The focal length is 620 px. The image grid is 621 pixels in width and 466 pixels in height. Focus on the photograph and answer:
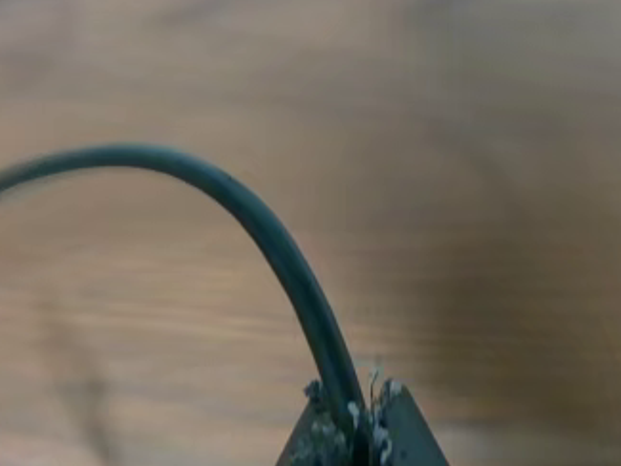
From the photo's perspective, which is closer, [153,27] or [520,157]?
[520,157]

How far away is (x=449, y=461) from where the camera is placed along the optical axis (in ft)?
0.82

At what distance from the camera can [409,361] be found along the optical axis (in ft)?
0.87

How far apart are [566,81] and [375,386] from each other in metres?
0.19

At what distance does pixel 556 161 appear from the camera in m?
0.30

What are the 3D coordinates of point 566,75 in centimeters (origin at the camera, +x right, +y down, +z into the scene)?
(13.5, -8.3, 31.7)

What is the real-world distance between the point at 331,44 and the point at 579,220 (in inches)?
6.11

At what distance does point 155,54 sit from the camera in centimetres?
32.7

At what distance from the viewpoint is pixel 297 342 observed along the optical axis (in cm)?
27.2

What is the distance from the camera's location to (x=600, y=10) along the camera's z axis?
332 mm

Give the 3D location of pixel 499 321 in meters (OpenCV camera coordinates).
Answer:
(0.084, 0.039, 0.271)

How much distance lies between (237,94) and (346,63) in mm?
59

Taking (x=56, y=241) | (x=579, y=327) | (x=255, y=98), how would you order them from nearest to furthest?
(x=579, y=327) → (x=56, y=241) → (x=255, y=98)

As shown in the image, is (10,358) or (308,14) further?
(308,14)

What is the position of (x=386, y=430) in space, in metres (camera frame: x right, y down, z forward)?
(0.009, 0.024, 0.076)

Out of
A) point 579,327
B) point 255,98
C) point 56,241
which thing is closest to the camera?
point 579,327

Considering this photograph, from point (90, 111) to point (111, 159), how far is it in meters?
0.03

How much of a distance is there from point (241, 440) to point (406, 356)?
77 mm

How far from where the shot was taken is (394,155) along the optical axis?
0.30m

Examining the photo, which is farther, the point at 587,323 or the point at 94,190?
the point at 94,190

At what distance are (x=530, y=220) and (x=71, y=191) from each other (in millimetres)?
218

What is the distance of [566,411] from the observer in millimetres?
257

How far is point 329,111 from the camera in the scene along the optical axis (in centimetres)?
31.2
